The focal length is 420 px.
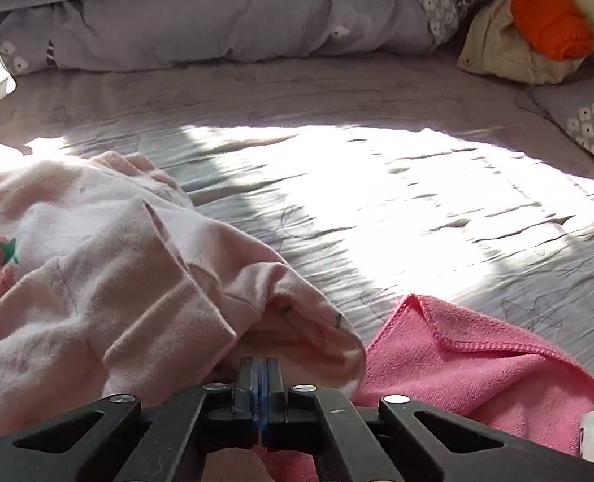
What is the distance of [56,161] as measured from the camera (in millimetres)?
229

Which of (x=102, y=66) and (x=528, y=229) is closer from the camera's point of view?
(x=528, y=229)

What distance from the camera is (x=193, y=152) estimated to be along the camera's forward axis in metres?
0.353

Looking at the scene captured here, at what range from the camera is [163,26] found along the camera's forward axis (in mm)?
451

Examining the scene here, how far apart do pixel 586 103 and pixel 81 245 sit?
676mm

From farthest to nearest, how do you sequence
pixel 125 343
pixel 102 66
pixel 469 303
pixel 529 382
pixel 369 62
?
pixel 369 62 → pixel 102 66 → pixel 469 303 → pixel 529 382 → pixel 125 343

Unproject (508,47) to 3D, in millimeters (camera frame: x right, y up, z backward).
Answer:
(352, 321, -581)

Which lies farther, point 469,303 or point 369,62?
point 369,62

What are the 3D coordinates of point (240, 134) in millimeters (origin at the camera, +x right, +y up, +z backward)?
(-51, 99, -381)

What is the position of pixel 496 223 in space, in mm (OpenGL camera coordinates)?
(179, 18, -350)

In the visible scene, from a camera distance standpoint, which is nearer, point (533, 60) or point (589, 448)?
point (589, 448)

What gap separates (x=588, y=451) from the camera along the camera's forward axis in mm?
178

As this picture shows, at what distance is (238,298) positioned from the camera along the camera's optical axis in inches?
7.35

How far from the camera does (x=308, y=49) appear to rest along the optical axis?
0.525m

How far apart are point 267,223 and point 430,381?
15.9 centimetres

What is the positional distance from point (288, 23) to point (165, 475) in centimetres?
54.2

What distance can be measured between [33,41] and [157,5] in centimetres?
16.2

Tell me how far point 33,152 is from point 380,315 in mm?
331

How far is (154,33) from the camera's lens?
45.1 cm

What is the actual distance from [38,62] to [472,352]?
55.0 cm

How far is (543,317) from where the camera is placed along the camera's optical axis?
11.15 inches

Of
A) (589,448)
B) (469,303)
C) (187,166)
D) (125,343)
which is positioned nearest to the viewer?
(125,343)

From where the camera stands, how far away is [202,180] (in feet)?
1.081
